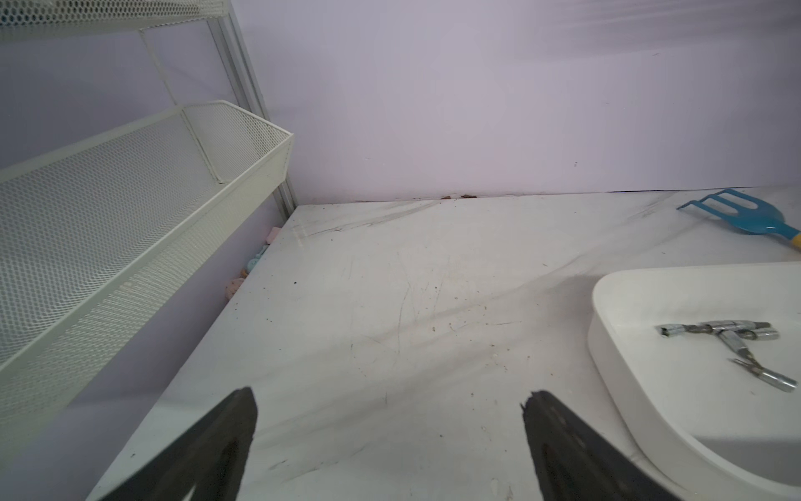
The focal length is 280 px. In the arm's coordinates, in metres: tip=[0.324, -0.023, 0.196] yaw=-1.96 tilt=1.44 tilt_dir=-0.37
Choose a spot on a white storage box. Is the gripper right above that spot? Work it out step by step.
White storage box: pixel (121, 209)
Going straight down, the gripper lands: below the picture
Gap right in the picture ≈ -0.278 m
Gap up in the picture ≈ 0.201 m
Picture right, in the arm's axes = (cos(yaw), sin(yaw)) = (cos(-1.96), sin(-1.96)) = (-0.379, -0.925)
Picture up, in the arm's axes = (-sin(yaw), cos(yaw)) = (0.925, -0.379)
Move = gap right × picture right + gap up × picture up = -0.278 × (-0.379, -0.925) + 0.201 × (0.925, -0.379) = (0.291, 0.181) m
New position = tip + move = (0.324, -0.023) + (0.291, 0.181) = (0.615, 0.158) m
Distance to move = √(0.291² + 0.181²) = 0.343 m
Lined up (within 0.02 m)? 0.343 ≥ 0.02, so no
